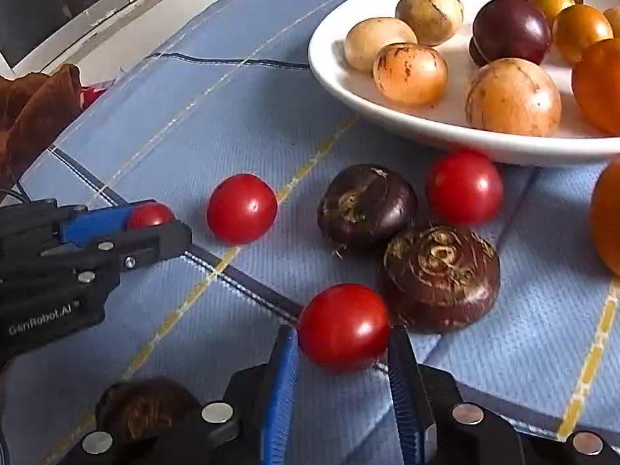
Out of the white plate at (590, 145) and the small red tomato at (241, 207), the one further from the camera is the small red tomato.
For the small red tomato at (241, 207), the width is 3 cm.
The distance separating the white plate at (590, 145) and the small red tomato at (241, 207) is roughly 14 cm.
